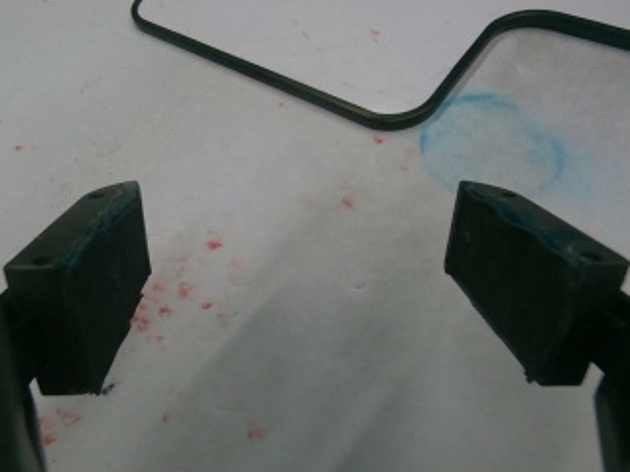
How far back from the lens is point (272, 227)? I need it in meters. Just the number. 0.138
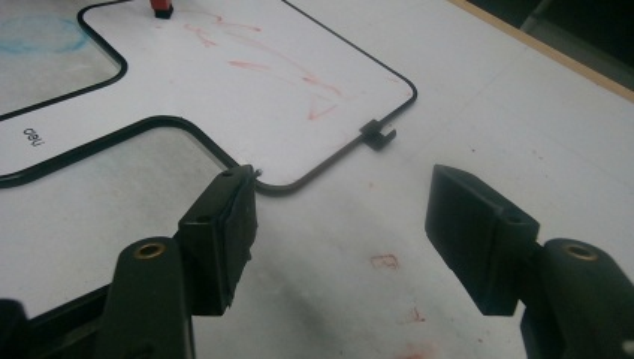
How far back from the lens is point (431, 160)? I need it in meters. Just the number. 0.209
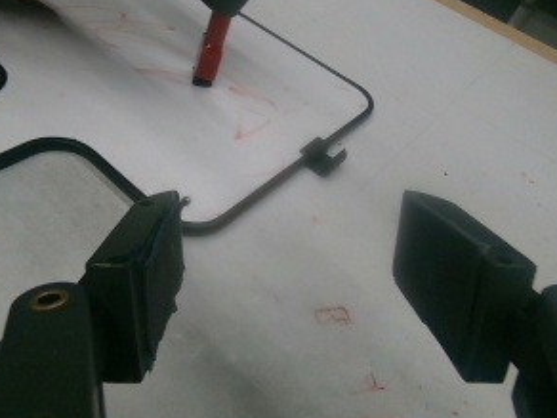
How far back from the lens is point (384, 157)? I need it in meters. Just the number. 0.229
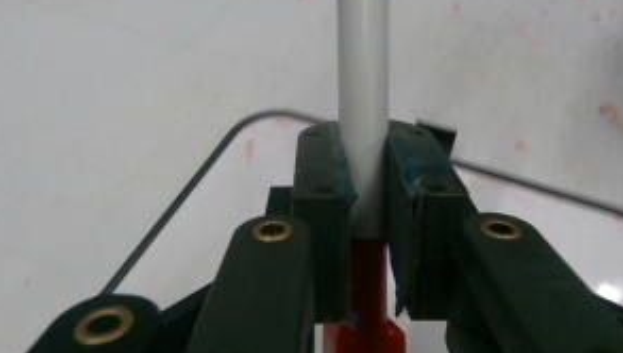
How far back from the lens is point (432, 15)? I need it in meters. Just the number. 0.238
